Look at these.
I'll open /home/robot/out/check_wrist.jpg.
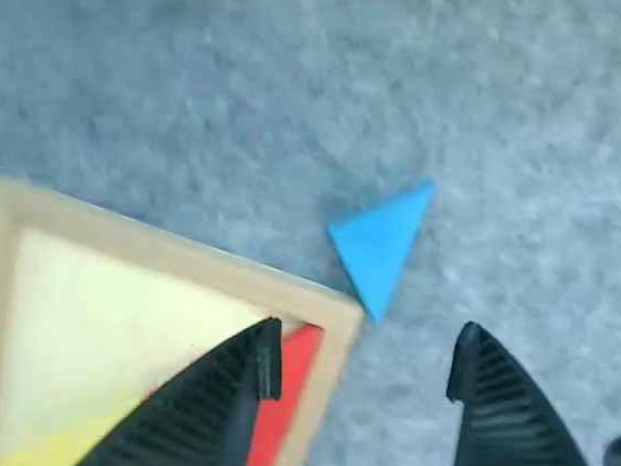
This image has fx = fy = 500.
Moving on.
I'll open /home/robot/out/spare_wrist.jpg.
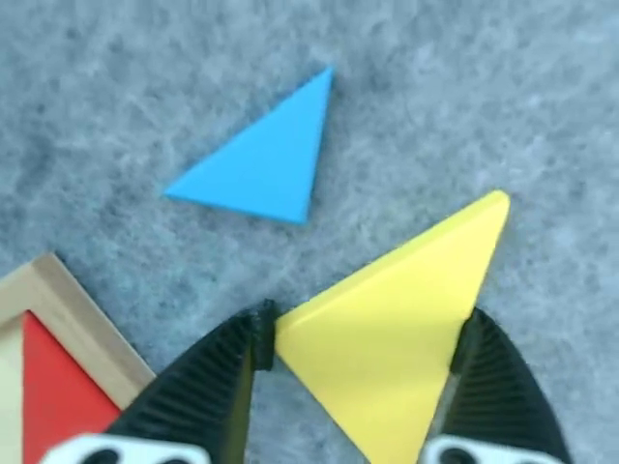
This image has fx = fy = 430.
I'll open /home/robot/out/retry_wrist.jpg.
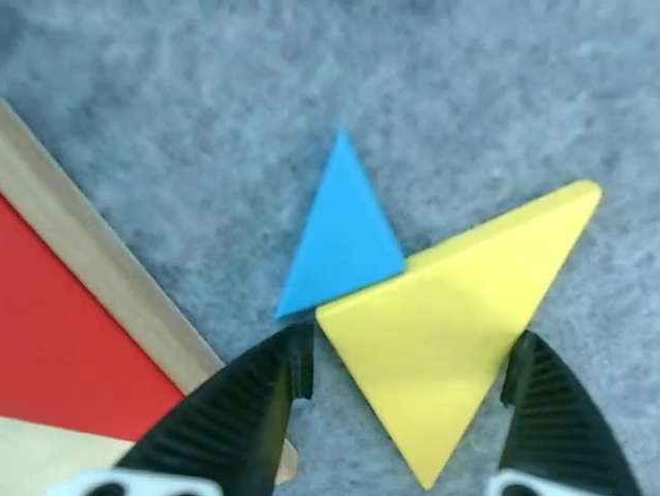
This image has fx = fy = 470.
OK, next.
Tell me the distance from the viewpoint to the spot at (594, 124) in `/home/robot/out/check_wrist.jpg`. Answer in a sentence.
Judging by eye, the spot at (594, 124) in `/home/robot/out/check_wrist.jpg` is 147 mm from the camera.
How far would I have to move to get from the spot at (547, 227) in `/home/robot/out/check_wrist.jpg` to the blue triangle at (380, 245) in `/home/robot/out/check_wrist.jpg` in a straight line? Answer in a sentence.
distance from the spot at (547, 227) in `/home/robot/out/check_wrist.jpg` to the blue triangle at (380, 245) in `/home/robot/out/check_wrist.jpg` is roughly 52 mm
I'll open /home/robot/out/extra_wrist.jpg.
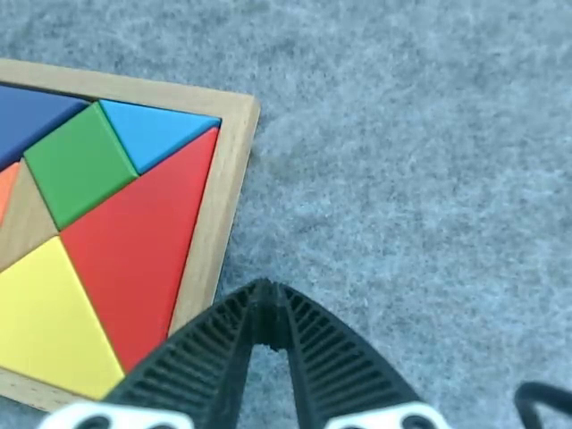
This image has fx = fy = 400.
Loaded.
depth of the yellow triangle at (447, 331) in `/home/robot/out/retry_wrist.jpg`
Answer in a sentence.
The yellow triangle at (447, 331) in `/home/robot/out/retry_wrist.jpg` has a depth from the camera of 110 mm.
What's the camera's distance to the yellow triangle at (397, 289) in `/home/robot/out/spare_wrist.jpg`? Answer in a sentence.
The yellow triangle at (397, 289) in `/home/robot/out/spare_wrist.jpg` has a depth from the camera of 106 mm.
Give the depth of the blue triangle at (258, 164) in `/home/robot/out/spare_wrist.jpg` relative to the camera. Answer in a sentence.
From where the picture was taken, the blue triangle at (258, 164) in `/home/robot/out/spare_wrist.jpg` is about 96 mm away.
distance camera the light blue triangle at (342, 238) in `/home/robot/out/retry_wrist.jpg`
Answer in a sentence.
The camera is separated from the light blue triangle at (342, 238) in `/home/robot/out/retry_wrist.jpg` by 105 mm.
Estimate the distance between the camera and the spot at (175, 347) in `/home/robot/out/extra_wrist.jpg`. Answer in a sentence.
Judging by eye, the spot at (175, 347) in `/home/robot/out/extra_wrist.jpg` is 92 mm from the camera.
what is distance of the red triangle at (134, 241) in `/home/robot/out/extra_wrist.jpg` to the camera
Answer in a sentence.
The red triangle at (134, 241) in `/home/robot/out/extra_wrist.jpg` is at a depth of 136 mm.
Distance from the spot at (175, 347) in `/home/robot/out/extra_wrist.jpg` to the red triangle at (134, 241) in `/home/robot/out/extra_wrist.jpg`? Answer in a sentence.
The straight-line distance between the red triangle at (134, 241) in `/home/robot/out/extra_wrist.jpg` and the spot at (175, 347) in `/home/robot/out/extra_wrist.jpg` is 56 mm.
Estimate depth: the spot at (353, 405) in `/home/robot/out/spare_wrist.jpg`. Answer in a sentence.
The spot at (353, 405) in `/home/robot/out/spare_wrist.jpg` lies at roughly 122 mm from the camera.
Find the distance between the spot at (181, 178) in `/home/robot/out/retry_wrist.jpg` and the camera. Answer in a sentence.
The camera sees the spot at (181, 178) in `/home/robot/out/retry_wrist.jpg` at a depth of 109 mm.
